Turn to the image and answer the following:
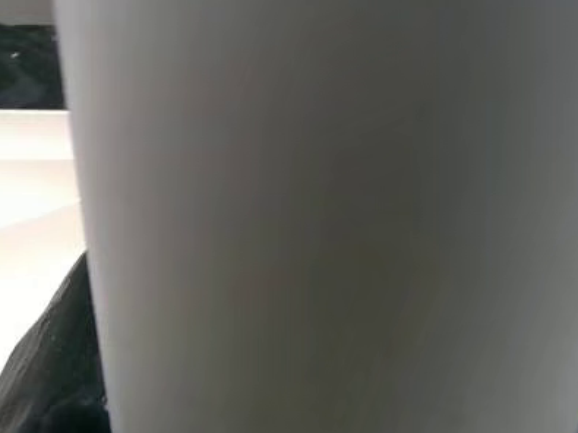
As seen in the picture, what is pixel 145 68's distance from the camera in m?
0.05

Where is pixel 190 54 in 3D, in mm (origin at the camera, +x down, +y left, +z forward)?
(-12, 8, 44)

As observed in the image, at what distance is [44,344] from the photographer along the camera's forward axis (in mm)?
61

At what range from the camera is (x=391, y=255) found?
0.05 metres

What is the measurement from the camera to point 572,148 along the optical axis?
0.05 metres

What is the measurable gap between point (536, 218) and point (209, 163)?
0.03 m

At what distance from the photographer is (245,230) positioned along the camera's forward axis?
1.95 inches

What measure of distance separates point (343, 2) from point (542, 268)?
30mm

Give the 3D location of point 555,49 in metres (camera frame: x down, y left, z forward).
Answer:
(-0.012, -0.019, 0.045)

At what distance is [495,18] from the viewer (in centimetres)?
4.3

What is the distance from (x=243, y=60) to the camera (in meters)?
0.04

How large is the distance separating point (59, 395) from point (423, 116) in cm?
4.3

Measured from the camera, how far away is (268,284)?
52 millimetres

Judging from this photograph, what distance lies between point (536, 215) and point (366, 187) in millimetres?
15

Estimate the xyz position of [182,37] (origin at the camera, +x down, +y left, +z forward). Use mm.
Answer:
(-14, 8, 44)

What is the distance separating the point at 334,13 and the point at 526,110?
17 mm

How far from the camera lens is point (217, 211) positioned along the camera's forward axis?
0.05 m
